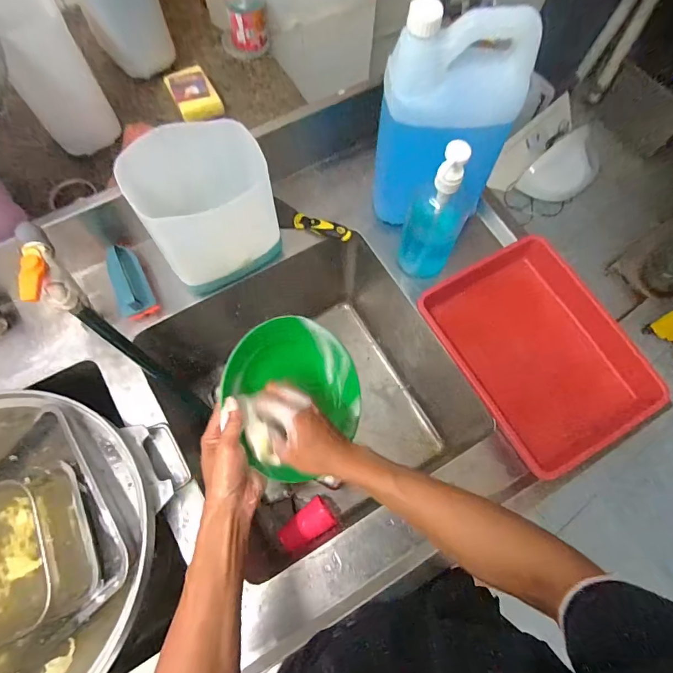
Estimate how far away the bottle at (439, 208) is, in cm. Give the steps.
Edge pixels: (468, 143), (411, 277)
Real span ≈ 22.5 cm
Apparent span = sqrt((468 - 411)^2 + (277 - 143)^2) = 146 px
Focal length ≈ 400 px
Distance = focal length * real span / apparent span = 400 * 22.5 / 146 = 61.6 cm
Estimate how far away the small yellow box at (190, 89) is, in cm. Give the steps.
Edge pixels: (182, 69), (208, 119)
Real span ≈ 11.0 cm
Apparent span = sqrt((208 - 182)^2 + (119 - 69)^2) = 56 px
Distance = focal length * real span / apparent span = 400 * 11.0 / 56 = 78.6 cm
